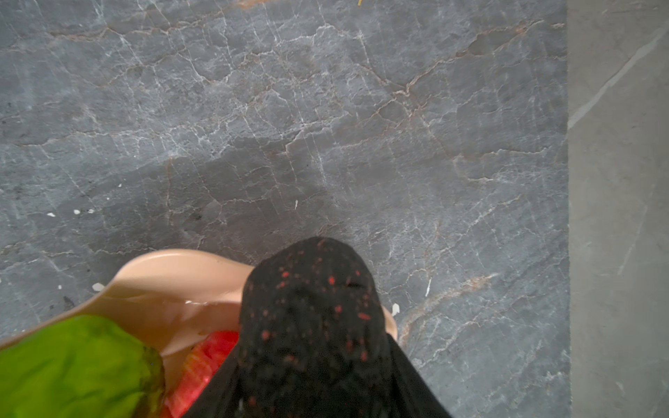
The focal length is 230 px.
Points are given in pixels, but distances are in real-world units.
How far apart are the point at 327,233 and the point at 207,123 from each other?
0.362ft

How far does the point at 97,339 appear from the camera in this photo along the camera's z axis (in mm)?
84

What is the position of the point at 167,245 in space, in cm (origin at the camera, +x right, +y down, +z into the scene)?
(-10.4, 2.2, 15.7)

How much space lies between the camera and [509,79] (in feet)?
0.680

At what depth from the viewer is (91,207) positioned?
0.483 feet

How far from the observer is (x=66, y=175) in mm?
144

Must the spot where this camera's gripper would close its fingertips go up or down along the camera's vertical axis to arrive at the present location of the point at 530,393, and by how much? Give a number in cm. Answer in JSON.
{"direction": "down", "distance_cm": 11.3}

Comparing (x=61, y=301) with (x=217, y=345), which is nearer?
(x=217, y=345)

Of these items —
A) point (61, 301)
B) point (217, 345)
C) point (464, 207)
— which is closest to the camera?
point (217, 345)

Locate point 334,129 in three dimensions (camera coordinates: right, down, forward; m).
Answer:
(0.009, -0.057, 0.177)

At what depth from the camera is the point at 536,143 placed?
0.215 metres

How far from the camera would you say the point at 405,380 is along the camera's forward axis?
0.063 meters

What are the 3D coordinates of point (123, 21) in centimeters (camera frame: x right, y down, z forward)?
(-12.6, -11.1, 14.8)

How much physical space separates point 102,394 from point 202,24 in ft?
0.625

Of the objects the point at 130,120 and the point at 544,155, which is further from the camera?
the point at 544,155

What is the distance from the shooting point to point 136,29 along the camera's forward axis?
14.9cm

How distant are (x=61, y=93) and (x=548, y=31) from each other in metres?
0.384

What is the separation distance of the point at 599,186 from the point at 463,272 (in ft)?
0.643

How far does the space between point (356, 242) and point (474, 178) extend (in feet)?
0.388

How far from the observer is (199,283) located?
0.110m

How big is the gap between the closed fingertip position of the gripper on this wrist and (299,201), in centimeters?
9.8

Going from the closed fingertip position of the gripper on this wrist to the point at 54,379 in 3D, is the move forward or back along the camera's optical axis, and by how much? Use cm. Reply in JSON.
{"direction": "back", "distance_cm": 2.5}

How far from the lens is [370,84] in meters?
0.182

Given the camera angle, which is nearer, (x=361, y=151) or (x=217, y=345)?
(x=217, y=345)

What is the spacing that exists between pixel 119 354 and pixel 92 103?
0.144 metres

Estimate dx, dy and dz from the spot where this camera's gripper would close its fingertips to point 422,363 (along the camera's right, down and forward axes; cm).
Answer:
(8.4, 7.1, 10.3)

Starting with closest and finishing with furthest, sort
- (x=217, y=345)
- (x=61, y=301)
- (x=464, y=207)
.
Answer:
(x=217, y=345), (x=61, y=301), (x=464, y=207)
